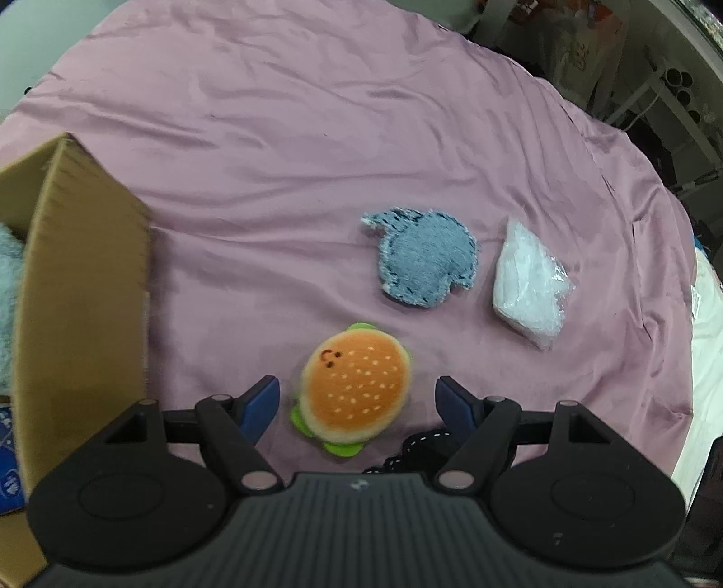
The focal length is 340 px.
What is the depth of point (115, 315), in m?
0.120
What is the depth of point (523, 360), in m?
0.199
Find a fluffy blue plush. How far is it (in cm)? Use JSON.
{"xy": [428, 252], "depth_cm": 17.8}
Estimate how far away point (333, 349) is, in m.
0.150
